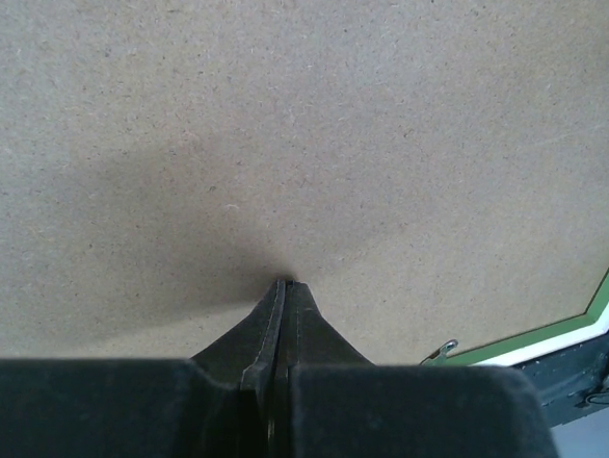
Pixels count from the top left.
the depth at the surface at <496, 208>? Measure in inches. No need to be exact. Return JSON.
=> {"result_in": 7}
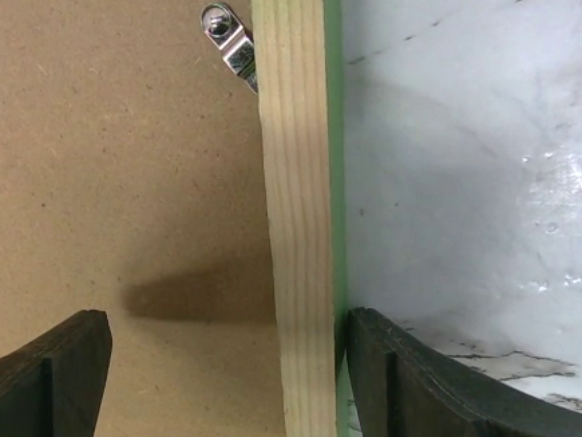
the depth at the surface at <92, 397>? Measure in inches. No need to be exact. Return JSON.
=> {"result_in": 5}
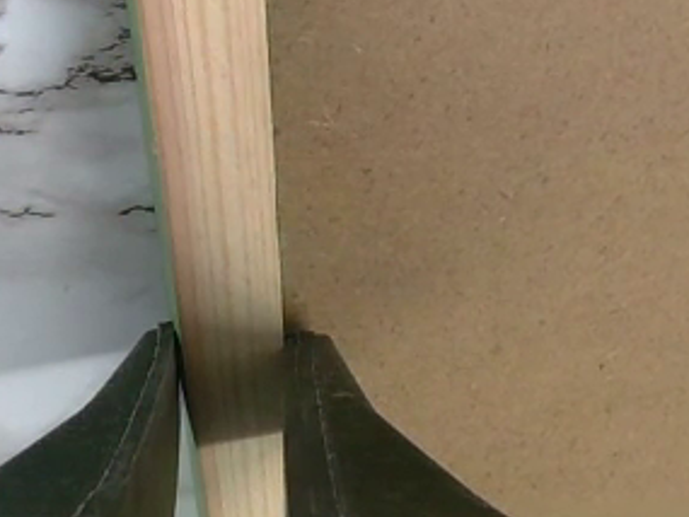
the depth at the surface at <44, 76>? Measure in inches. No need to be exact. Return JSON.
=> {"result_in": 5}
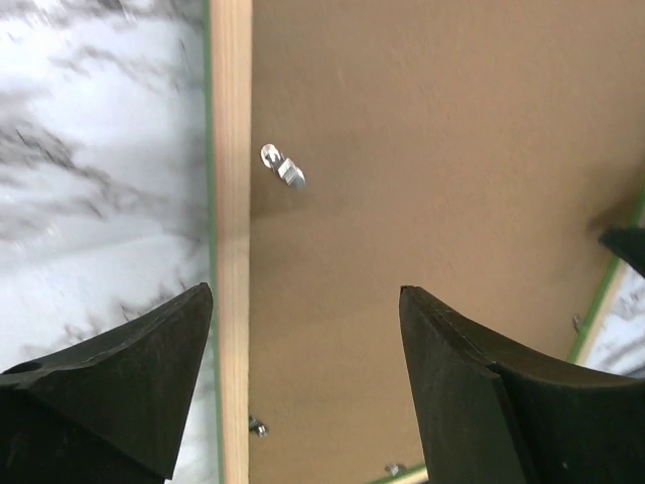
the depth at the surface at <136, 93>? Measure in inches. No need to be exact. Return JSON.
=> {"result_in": 6}
